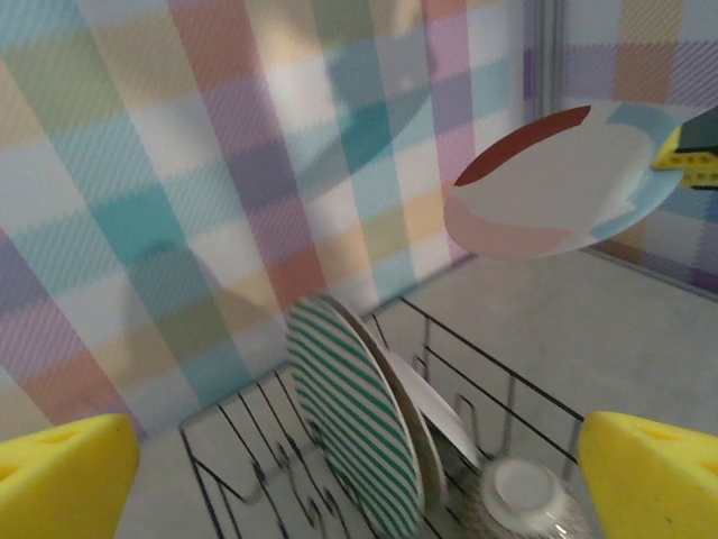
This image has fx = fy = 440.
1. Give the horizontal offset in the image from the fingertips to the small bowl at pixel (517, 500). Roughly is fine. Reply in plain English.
Around 15 cm to the right.
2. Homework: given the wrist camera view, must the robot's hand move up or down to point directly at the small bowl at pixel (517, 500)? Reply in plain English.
Shift down, then it points at the small bowl at pixel (517, 500).
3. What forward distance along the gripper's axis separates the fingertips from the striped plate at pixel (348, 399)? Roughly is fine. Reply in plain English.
Around 27 cm to go.
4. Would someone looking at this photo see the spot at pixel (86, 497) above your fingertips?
No.
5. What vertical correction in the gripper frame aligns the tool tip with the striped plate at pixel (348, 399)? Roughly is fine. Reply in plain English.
The TCP, moving up or down in the gripper frame to center on the striped plate at pixel (348, 399), needs to go 23 cm down.
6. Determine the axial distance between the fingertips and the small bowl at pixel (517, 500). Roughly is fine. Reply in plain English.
Roughly 19 cm ahead of the tips.
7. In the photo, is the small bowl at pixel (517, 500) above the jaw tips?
No.
